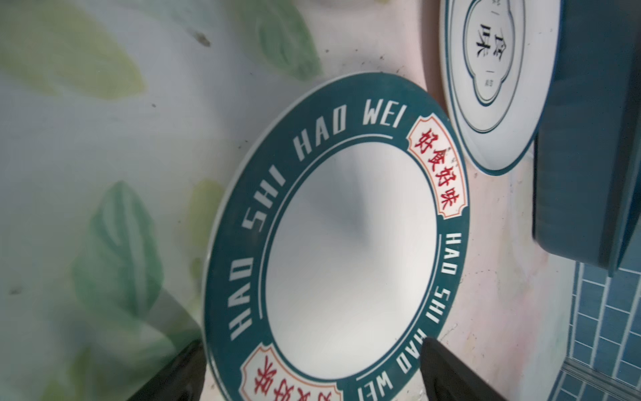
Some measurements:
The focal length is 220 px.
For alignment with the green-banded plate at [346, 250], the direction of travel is right.
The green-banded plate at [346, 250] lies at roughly 12.8cm from the camera.
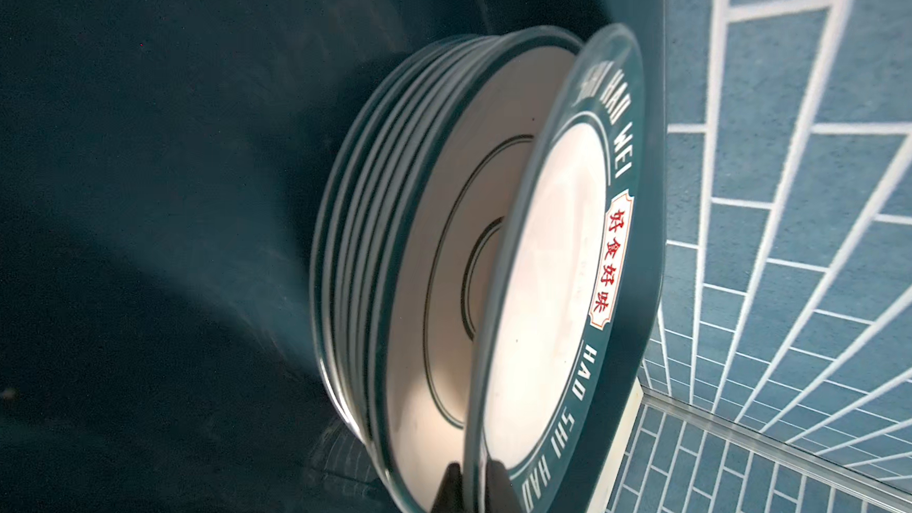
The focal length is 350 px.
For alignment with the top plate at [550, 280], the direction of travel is right.
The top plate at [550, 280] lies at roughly 16.1cm from the camera.
